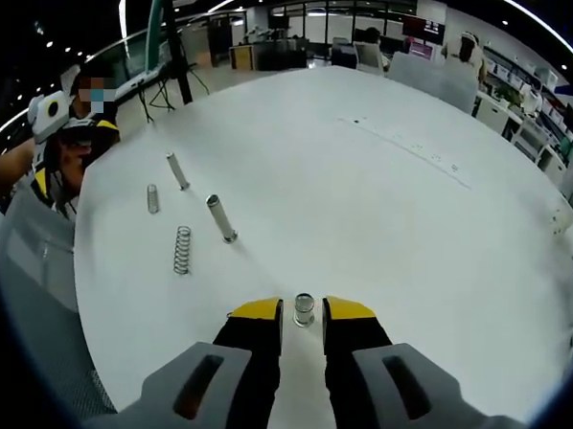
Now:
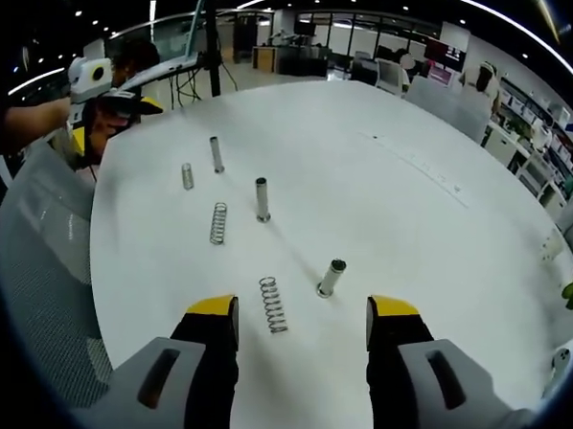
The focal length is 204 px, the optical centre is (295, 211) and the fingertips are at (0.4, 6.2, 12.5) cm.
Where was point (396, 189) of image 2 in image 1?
[385, 178]
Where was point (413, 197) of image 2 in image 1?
[405, 185]
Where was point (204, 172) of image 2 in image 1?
[169, 192]
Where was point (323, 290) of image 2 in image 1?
[298, 320]
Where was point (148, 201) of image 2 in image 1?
[119, 231]
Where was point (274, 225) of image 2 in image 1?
[241, 245]
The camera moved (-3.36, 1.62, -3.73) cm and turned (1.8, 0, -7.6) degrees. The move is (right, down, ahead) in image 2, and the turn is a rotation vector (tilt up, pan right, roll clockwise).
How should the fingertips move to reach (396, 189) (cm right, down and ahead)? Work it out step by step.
Match in image 1: (385, 178)
Lens distortion: small
Without the rotation = (385, 178) rotated by (-1.8, 0, 7.6) degrees = (388, 197)
Shift in x = 388 - 396 = -8 px, too small to triangulate
Estimated depth ≈ 29.9 cm
Right of the camera ≈ 16.3 cm
Down from the camera ≈ -3.6 cm
Offset = (right, down, depth) - fingertips = (16.3, -3.6, 29.9) - (0.4, 6.2, 12.5) = (15.9, -9.8, 17.4) cm
Would closing now pinch that exact spot? no
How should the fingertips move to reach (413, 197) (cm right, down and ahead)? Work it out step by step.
Match in image 1: (405, 185)
Lens distortion: too large to triangulate
Estimated depth ≈ 29.0 cm
Right of the camera ≈ 19.1 cm
Down from the camera ≈ -2.2 cm
Offset = (right, down, depth) - fingertips = (19.1, -2.2, 29.0) - (0.4, 6.2, 12.5) = (18.7, -8.4, 16.5) cm
Would closing now pinch that exact spot? no
